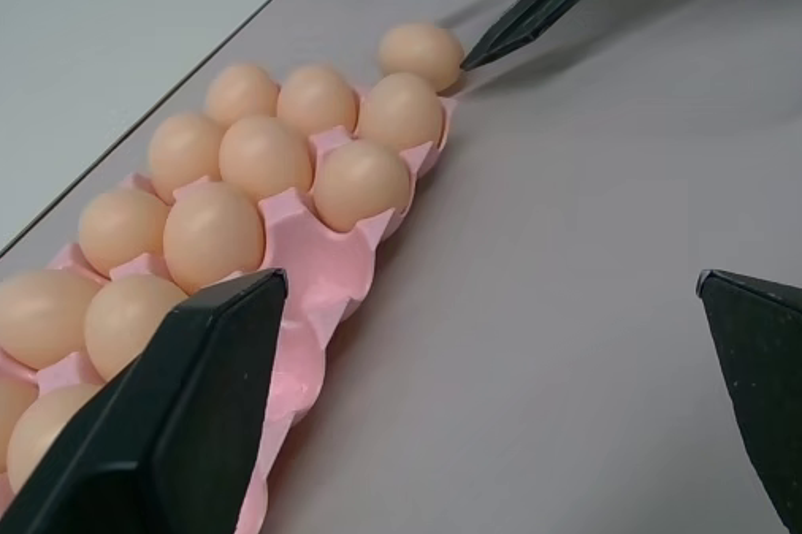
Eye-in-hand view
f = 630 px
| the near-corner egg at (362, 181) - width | 4 cm |
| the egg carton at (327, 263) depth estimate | 24 cm |
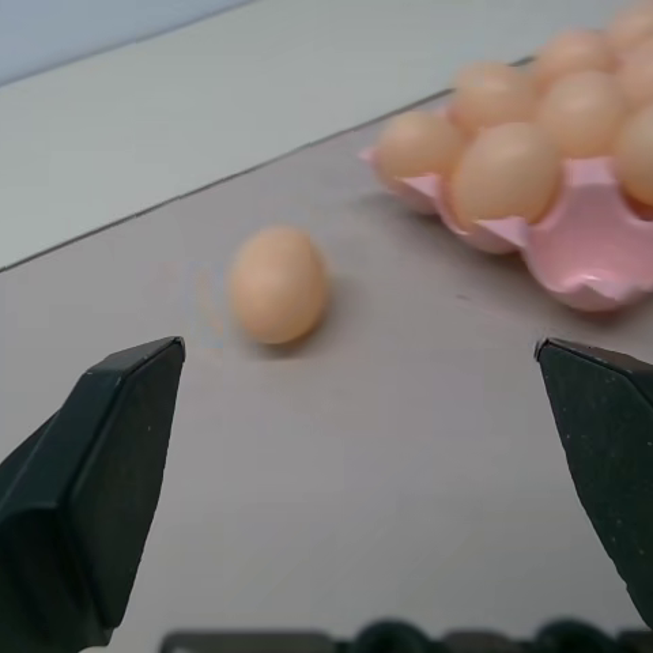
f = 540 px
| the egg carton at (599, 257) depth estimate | 18 cm |
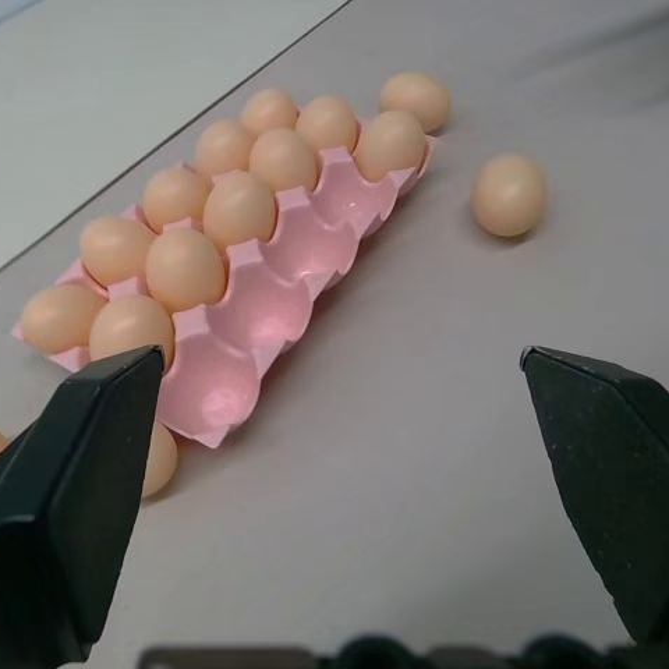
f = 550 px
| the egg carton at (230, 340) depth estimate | 25 cm |
